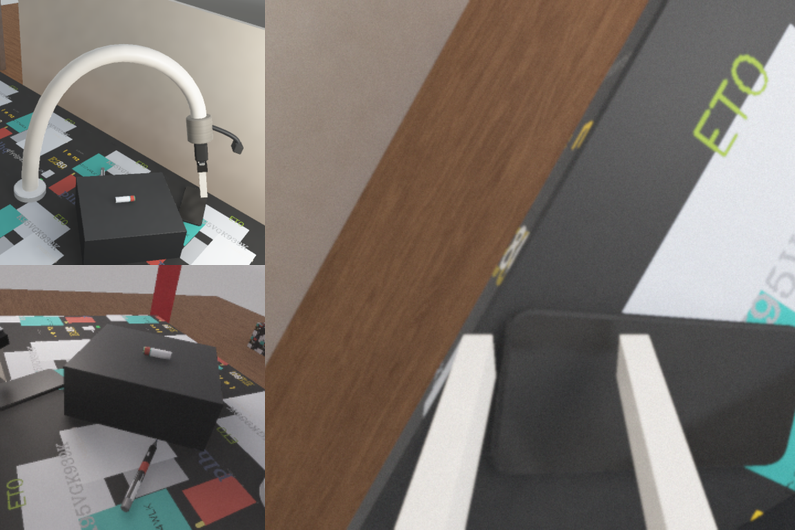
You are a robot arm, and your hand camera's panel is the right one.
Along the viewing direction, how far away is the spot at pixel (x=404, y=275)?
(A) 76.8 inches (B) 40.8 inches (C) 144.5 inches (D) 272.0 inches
B
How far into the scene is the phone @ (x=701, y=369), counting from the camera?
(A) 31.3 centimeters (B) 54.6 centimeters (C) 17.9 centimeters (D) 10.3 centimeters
C
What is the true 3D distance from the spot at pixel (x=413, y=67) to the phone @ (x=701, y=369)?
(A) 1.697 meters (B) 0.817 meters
B
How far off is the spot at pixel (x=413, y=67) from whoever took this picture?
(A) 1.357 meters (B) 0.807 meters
B
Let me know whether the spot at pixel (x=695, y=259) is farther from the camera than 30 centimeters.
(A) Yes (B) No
B
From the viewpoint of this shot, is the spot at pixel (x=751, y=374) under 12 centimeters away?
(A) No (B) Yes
A
